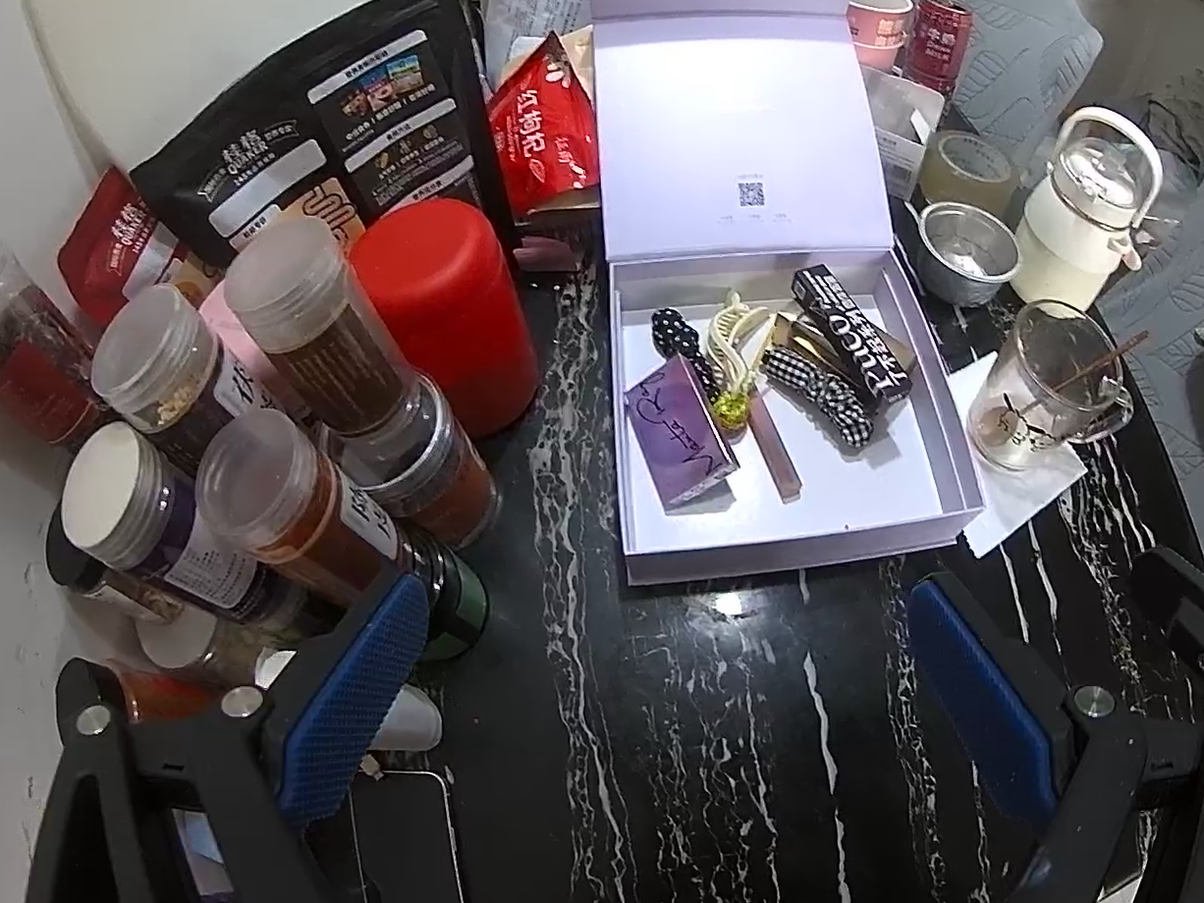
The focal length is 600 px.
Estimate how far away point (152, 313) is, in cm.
18.3
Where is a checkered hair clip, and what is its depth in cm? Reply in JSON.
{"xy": [813, 390], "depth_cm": 40.8}
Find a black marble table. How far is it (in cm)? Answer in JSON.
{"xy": [715, 797], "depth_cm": 29.5}
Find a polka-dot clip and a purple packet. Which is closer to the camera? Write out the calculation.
Polka-dot clip: at (676, 331), depth: about 44.1 cm
Purple packet: at (681, 439), depth: about 38.6 cm
Compare the depths: 38.6 < 44.1
Closer: purple packet
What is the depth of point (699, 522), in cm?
38.4
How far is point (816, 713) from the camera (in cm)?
31.9
